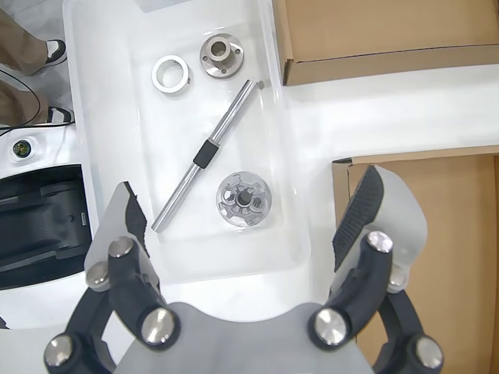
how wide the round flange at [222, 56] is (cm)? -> Roughly 5.8 cm
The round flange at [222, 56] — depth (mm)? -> Roughly 290 mm
